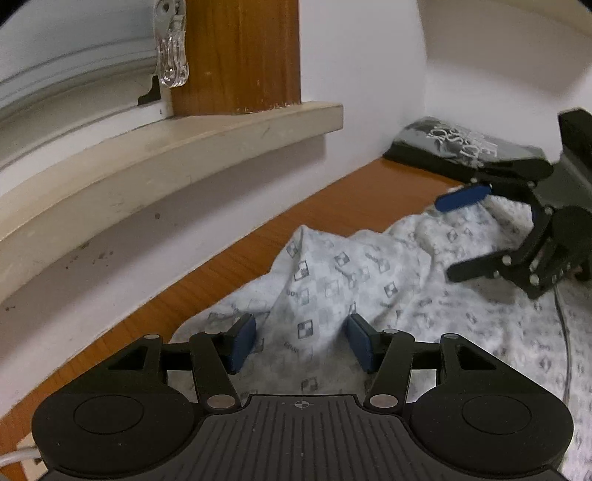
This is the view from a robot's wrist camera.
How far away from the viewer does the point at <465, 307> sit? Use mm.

172 mm

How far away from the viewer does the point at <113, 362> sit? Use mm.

68 mm

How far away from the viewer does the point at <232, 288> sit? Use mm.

207 mm

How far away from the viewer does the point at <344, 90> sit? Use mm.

305 mm

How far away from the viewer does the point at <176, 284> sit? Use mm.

208 mm

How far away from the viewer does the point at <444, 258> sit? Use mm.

210 mm

